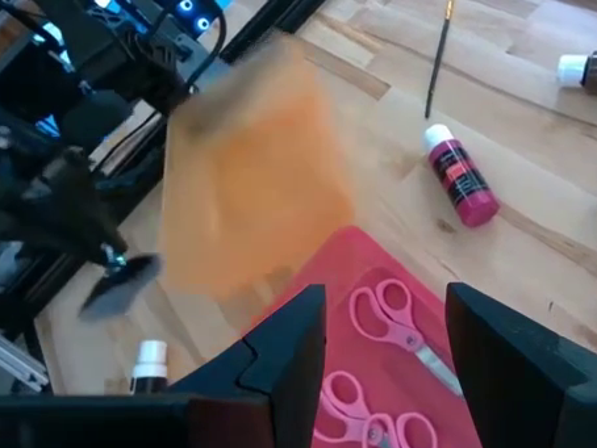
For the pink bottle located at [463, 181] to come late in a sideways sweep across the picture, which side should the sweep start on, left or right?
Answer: Left.
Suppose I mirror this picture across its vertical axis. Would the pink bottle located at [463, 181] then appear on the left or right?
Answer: Left.
